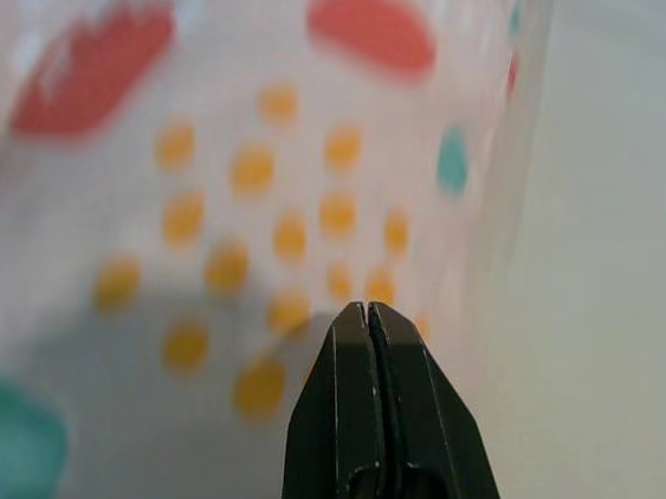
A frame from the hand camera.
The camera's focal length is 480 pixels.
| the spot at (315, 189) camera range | 12 centimeters |
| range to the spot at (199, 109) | 12 centimeters |
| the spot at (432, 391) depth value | 7 centimeters |
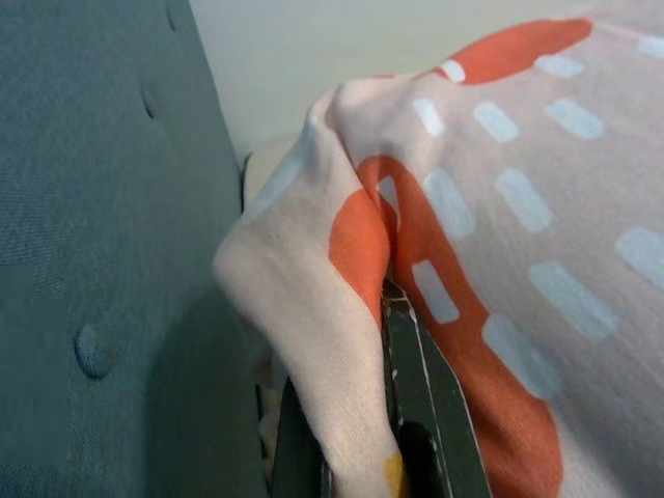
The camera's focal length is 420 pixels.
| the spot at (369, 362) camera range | 7 centimeters |
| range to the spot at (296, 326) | 8 centimeters |
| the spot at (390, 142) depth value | 11 centimeters |
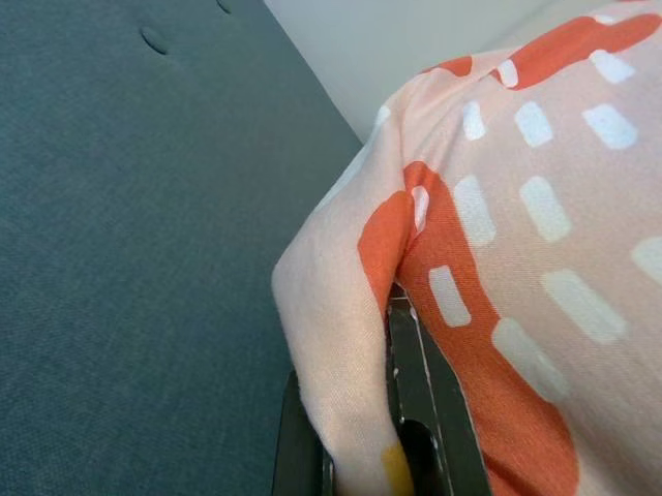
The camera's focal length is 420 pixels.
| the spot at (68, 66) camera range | 24 centimeters |
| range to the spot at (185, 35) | 40 centimeters |
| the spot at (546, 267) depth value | 9 centimeters |
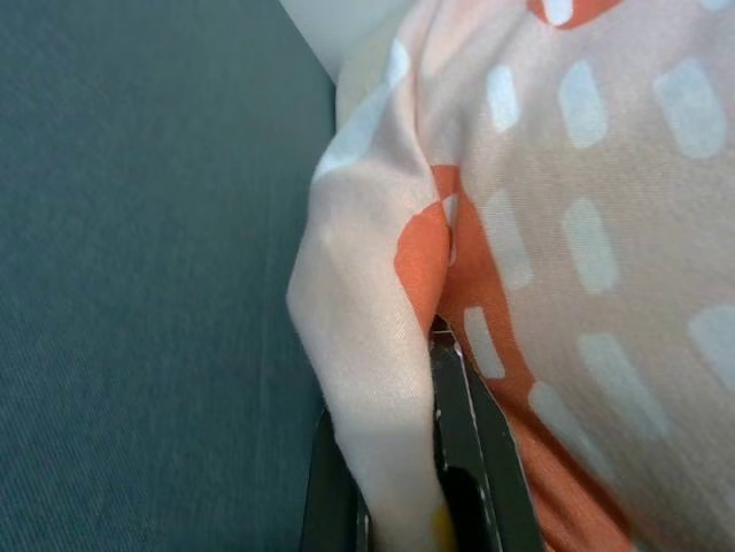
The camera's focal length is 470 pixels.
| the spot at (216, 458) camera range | 20 centimeters |
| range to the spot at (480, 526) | 6 centimeters |
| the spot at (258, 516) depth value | 21 centimeters |
